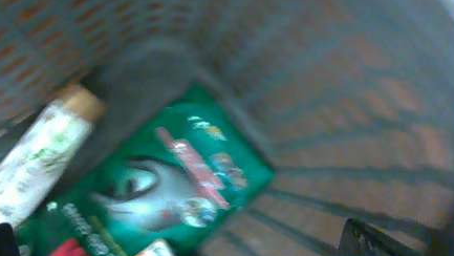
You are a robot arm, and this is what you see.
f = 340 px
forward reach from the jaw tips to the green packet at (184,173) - 23.9 cm
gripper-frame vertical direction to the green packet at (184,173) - down
